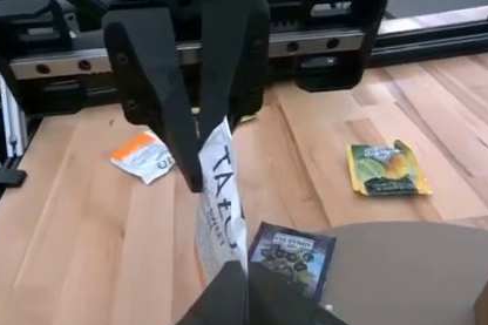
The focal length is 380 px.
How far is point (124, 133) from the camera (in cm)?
49.1
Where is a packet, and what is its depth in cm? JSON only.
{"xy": [383, 166], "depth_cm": 36.8}
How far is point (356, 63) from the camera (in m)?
0.205
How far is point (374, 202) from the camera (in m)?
0.344
